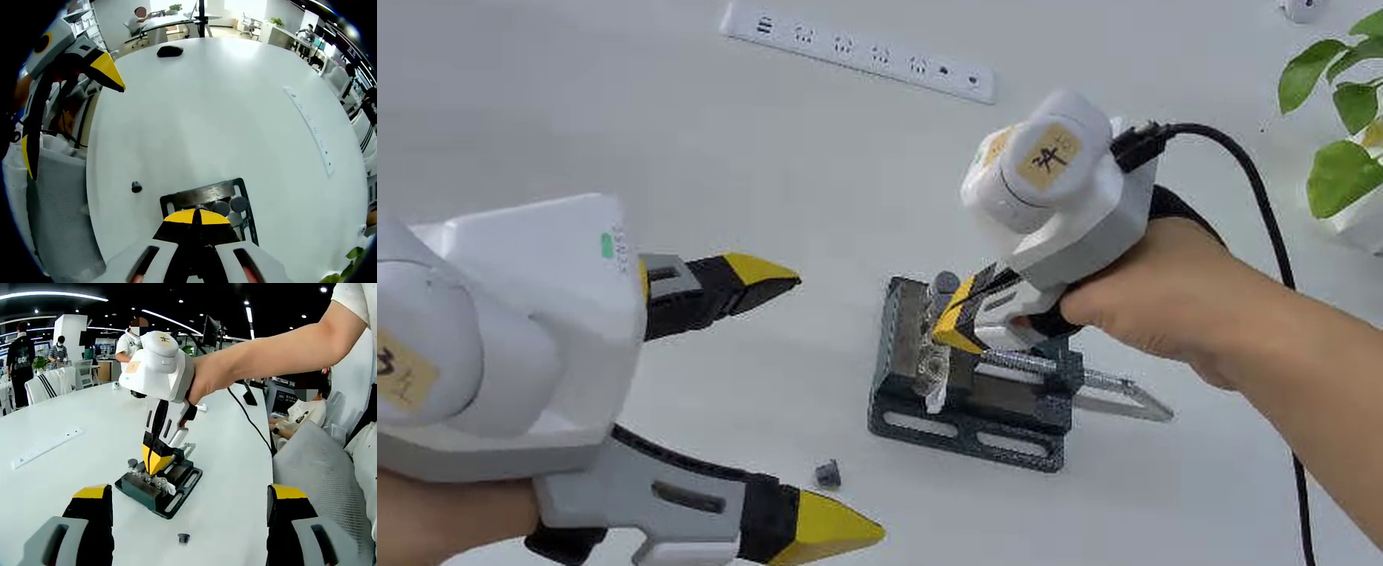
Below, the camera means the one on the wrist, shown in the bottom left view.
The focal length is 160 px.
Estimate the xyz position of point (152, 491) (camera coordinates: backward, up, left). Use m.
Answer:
(-0.228, -0.107, 0.057)

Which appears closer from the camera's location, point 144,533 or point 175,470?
point 144,533

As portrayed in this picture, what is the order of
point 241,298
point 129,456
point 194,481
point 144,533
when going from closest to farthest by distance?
point 144,533, point 194,481, point 129,456, point 241,298

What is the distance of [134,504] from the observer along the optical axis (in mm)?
243

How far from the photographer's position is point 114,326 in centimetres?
402.1

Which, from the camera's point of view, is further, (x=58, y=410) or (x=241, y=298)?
(x=241, y=298)

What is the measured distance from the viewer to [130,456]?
36.5 cm

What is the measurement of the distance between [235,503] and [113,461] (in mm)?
290

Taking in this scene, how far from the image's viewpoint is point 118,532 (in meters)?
0.188

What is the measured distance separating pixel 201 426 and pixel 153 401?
0.357 meters

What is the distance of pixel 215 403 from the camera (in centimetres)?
82.4

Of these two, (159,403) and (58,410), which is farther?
(58,410)

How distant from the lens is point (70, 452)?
333 millimetres

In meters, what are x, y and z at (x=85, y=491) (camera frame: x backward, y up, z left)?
(-0.078, -0.045, 0.067)

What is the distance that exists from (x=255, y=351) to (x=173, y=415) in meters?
0.128

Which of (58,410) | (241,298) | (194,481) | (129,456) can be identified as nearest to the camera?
(194,481)

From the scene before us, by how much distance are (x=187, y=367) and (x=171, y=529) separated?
24.1cm

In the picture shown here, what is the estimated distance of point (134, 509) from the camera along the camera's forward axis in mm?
234

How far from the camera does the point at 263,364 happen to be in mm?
167

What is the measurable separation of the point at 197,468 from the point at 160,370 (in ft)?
0.816

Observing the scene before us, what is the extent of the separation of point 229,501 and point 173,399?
232mm

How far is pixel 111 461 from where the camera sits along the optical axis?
1.115ft

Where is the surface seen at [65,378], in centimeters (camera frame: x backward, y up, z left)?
(-73.9, 29.0, 79.1)
